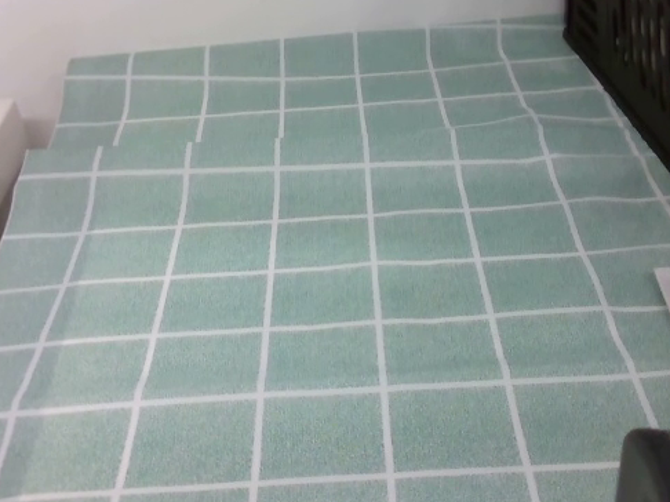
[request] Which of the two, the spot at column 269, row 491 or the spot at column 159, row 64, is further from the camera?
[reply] the spot at column 159, row 64
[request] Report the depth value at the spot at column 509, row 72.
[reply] around 534 millimetres
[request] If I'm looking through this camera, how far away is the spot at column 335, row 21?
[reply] around 575 millimetres
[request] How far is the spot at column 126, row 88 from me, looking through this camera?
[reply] around 542 millimetres
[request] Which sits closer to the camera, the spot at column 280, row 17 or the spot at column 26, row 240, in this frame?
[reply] the spot at column 26, row 240
